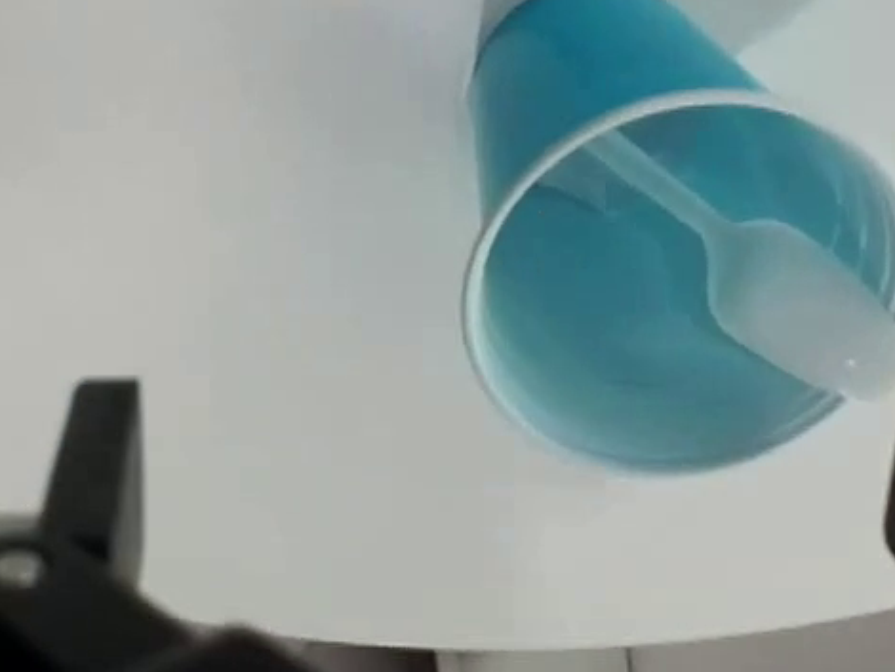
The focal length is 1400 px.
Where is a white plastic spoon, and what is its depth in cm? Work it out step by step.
Pixel: (795, 303)
Endpoints: (711, 304), (776, 220)
Size in the image = √((776 − 711)² + (304 − 220)²) = 106 px
Actual size ≈ 2.5 cm
Distance = focal length × actual size ÷ size in the image = 1400 × 2.5 ÷ 106 = 33.0 cm
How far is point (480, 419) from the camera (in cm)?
45.5
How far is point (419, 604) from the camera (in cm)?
49.0
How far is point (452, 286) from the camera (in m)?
0.430
